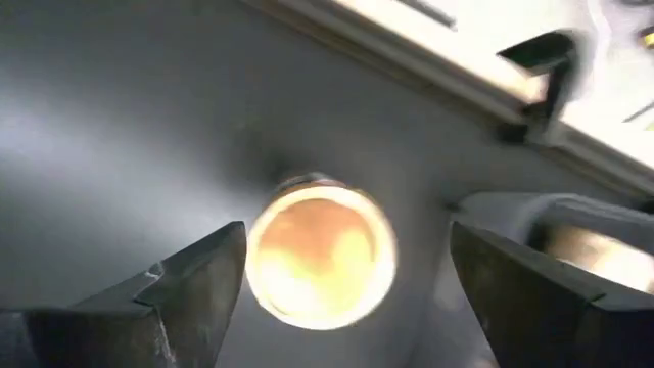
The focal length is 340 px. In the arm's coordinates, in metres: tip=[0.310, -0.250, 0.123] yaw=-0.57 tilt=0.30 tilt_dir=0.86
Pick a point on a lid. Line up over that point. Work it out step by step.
Lid: at (322, 250)
Where the gripper would land: (348, 222)
Error right in the picture: about -0.011 m
Error up in the picture: about -0.013 m
Picture right, in the arm's axes = (cos(yaw), sin(yaw)) = (cos(-0.57), sin(-0.57)) = (0.842, -0.540)
Picture up, in the arm's axes = (-sin(yaw), cos(yaw)) = (0.540, 0.842)
Move = error right * picture right + error up * picture up = -0.011 * (0.842, -0.540) + (-0.013) * (0.540, 0.842) = (-0.016, -0.005) m
Target = tip + move = (0.310, -0.250) + (-0.016, -0.005) = (0.294, -0.255) m
Distance to move = sqrt((-0.016)^2 + (-0.005)^2) = 0.017 m
Lined up before moving (within 0.02 m)? 0.017 < 0.02, so yes
